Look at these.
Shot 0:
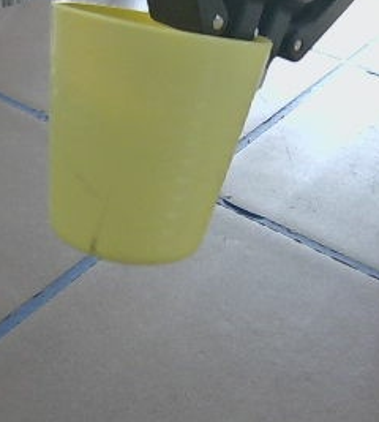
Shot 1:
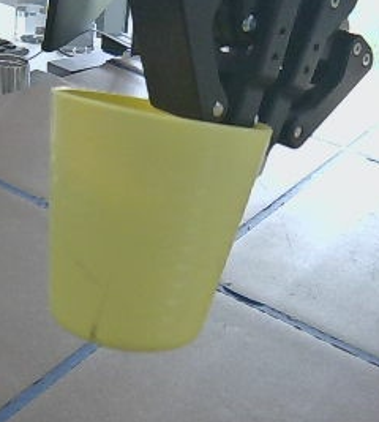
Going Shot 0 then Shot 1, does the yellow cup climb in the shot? no
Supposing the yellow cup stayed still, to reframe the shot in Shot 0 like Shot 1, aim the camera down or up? up
